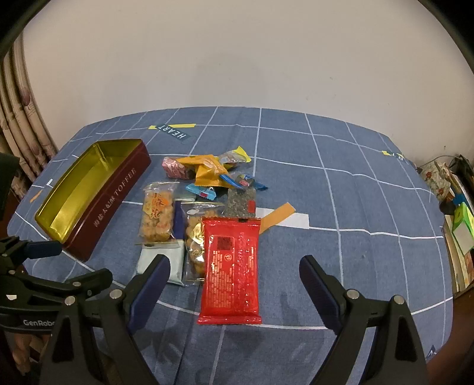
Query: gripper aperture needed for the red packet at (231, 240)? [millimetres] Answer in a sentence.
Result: The span of the red packet at (231, 240) from edge to edge is 50 mm.
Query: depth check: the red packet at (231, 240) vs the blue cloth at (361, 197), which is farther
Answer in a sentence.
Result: Of the red packet at (231, 240) and the blue cloth at (361, 197), the one farther from the camera is the blue cloth.
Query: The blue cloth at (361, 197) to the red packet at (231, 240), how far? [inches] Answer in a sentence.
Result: The Euclidean distance from the blue cloth at (361, 197) to the red packet at (231, 240) measures 9.0 in.
